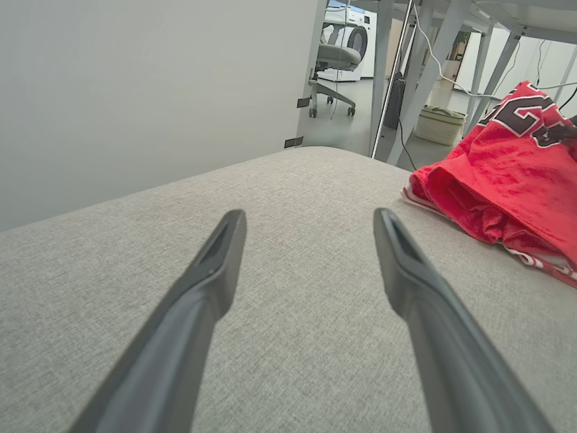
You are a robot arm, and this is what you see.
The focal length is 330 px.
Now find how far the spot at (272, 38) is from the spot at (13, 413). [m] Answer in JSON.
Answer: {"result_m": 0.613}
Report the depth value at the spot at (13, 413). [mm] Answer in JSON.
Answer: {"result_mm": 133}
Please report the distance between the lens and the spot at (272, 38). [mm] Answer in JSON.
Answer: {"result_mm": 581}
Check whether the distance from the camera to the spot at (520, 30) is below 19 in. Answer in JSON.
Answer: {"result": false}
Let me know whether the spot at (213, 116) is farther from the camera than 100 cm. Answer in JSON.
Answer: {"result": false}
